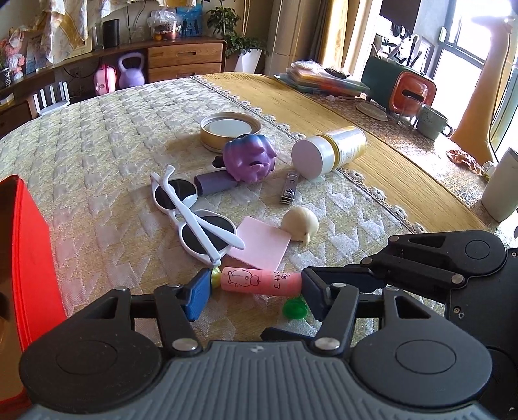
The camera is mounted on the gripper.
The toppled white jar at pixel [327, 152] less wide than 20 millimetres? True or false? False
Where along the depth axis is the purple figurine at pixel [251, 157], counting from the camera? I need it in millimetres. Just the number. 213
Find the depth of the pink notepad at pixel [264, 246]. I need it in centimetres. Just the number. 17.9
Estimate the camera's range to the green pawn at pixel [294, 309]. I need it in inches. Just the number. 5.8
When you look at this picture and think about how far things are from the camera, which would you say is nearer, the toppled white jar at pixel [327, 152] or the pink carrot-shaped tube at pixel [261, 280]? pink carrot-shaped tube
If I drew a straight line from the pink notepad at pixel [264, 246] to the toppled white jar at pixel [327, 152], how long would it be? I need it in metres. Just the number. 0.125
